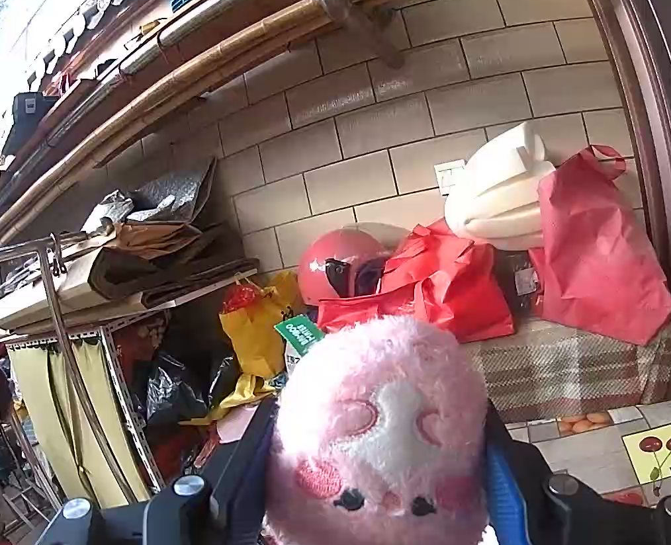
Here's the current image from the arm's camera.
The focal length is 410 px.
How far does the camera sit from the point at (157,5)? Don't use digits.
Fifty-two inches.
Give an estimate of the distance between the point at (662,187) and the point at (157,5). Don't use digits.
Seventy-three inches.
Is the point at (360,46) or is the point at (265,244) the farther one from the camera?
The point at (265,244).
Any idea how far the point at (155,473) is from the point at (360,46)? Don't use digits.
Fifty-eight inches.
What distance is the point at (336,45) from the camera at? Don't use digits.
Forty-four inches.
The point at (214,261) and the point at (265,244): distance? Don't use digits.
Eight inches.
